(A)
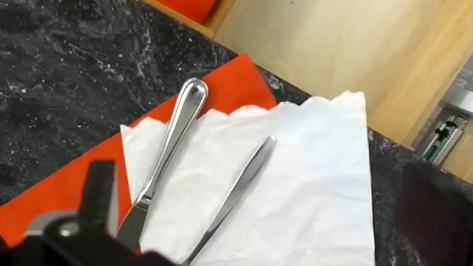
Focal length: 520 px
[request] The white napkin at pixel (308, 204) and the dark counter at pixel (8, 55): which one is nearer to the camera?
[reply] It looks like the dark counter is nearer.
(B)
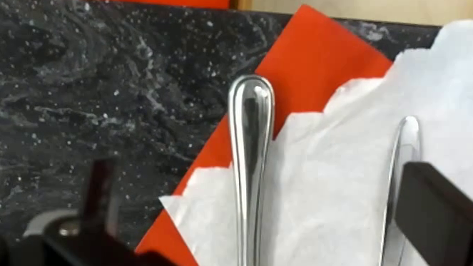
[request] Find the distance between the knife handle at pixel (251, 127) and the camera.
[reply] About 24.6 cm from the camera.
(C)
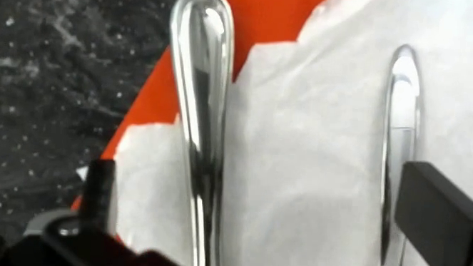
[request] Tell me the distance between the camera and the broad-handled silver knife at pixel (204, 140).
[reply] Depth: 17.7 cm.
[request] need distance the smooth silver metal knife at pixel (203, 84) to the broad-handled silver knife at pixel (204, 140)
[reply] That's roughly 1.9 cm.
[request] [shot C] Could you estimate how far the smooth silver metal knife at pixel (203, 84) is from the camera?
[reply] It's about 17.4 cm away.
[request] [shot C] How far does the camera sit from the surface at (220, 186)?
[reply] That's 17.9 cm.
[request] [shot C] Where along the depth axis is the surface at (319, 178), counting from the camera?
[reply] It's 18.9 cm away.
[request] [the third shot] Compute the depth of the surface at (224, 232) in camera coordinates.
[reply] Around 18.2 cm.
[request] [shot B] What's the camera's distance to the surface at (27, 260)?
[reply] It's about 10.7 cm away.
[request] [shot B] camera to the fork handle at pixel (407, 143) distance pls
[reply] Estimated at 25.6 cm.
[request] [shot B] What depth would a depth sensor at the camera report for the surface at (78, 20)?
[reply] 24.1 cm or so.
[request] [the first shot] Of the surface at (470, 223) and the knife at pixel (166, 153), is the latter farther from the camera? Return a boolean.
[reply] true
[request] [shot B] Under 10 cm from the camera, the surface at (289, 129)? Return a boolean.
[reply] false
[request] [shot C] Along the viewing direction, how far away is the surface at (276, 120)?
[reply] Estimated at 18.5 cm.
